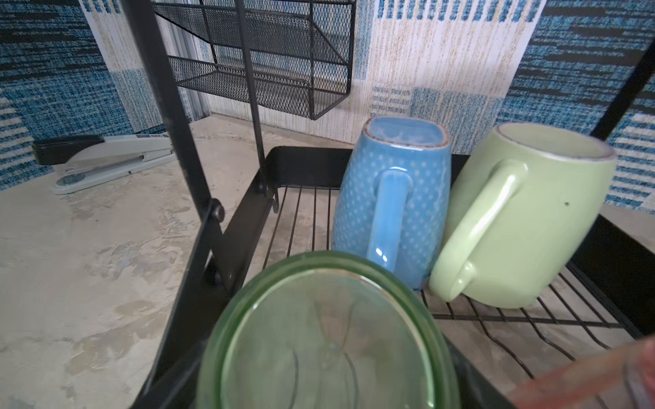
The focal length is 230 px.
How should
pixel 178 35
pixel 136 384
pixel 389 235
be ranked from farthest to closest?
1. pixel 178 35
2. pixel 136 384
3. pixel 389 235

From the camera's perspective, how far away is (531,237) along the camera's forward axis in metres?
0.137

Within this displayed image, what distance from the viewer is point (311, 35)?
375 mm

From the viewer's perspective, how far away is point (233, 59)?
486mm

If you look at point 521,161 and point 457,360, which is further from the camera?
point 521,161

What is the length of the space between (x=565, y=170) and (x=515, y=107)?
292 millimetres

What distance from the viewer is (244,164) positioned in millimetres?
383

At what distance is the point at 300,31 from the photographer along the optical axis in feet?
1.274

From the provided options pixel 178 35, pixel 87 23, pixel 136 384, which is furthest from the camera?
pixel 178 35

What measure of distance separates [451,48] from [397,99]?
98 millimetres

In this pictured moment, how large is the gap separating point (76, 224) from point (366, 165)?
336 millimetres

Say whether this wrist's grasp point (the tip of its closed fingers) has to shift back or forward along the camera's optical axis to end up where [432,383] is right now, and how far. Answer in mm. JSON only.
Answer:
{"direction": "back", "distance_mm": 32}

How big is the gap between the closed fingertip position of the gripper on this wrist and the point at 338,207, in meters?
0.085

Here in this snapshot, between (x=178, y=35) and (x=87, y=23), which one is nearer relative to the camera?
(x=87, y=23)

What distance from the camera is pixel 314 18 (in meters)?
0.388

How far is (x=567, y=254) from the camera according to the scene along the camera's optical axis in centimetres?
14.7

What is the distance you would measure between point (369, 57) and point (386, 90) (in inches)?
2.29

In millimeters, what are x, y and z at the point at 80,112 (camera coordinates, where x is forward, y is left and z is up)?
(414, 439, 151)

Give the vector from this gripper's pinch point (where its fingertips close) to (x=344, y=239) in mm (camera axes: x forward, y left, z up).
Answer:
(62, -14, 27)

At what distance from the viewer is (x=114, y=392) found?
0.148 meters

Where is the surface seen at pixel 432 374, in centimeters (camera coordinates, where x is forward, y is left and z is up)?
(6.5, -3.0, -4.5)

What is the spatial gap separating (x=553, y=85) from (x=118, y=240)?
1.858ft

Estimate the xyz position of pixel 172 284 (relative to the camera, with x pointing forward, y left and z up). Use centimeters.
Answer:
(20.7, 13.7, -6.9)

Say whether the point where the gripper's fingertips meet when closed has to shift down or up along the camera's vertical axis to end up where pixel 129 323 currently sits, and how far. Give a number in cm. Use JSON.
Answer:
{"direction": "down", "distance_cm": 3.8}

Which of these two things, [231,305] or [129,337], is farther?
[129,337]

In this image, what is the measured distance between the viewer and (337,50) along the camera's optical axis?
1.296 ft

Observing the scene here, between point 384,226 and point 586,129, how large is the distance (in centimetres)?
40.1
